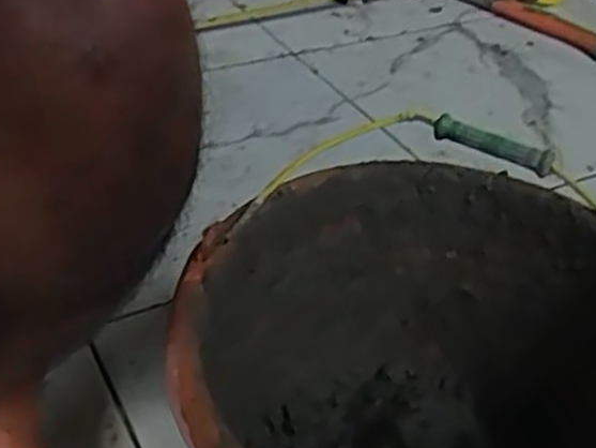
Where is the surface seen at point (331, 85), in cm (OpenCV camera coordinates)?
(4.3, -17.9, 109.6)

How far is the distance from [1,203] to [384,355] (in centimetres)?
40.3

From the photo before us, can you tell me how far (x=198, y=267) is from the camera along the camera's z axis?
1.453 ft

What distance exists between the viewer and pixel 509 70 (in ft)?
3.73

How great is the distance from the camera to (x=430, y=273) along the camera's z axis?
568 millimetres

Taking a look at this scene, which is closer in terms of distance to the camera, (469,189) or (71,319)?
(71,319)

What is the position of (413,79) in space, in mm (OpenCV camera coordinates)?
(152, -190, 1122)

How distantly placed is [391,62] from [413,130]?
0.23 m

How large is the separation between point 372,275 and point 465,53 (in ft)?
2.31

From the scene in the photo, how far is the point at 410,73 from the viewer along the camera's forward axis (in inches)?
44.61

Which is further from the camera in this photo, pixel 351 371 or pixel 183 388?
pixel 351 371

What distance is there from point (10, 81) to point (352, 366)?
41.7 cm

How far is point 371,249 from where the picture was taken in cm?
55.9

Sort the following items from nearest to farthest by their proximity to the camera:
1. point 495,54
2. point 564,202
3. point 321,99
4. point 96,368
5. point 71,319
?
1. point 71,319
2. point 564,202
3. point 96,368
4. point 321,99
5. point 495,54

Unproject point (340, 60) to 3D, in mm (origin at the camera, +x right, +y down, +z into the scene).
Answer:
(58, -222, 1156)

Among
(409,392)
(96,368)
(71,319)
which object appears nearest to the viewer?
(71,319)

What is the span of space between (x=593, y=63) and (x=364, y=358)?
2.545ft

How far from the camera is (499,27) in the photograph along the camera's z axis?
4.268 feet

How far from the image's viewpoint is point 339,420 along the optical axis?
585 mm

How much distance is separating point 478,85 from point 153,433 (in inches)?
26.90

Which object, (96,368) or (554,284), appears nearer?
(554,284)

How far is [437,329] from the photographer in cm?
57.7

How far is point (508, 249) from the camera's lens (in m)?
0.55
